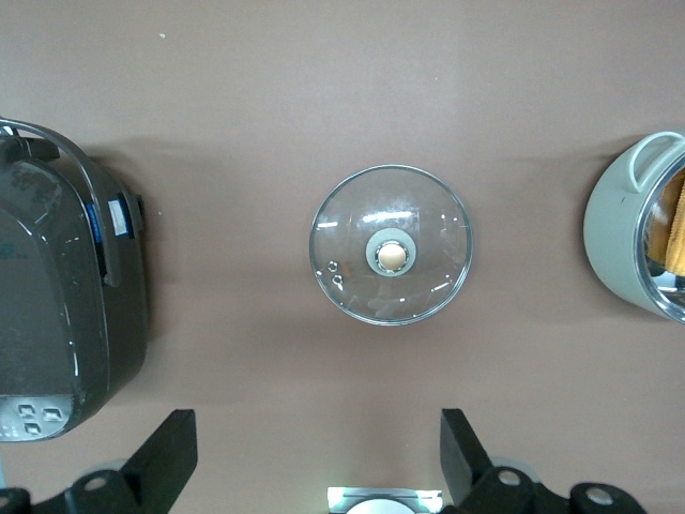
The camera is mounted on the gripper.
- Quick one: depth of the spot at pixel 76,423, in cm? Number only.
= 49.4
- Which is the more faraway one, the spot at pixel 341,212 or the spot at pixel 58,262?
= spot at pixel 341,212
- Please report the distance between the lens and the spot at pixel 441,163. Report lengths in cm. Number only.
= 58.1
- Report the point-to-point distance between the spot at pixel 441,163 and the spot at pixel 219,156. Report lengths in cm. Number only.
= 31.3
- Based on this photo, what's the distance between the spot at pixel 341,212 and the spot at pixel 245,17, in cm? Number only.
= 28.9
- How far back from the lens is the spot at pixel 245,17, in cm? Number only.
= 54.9
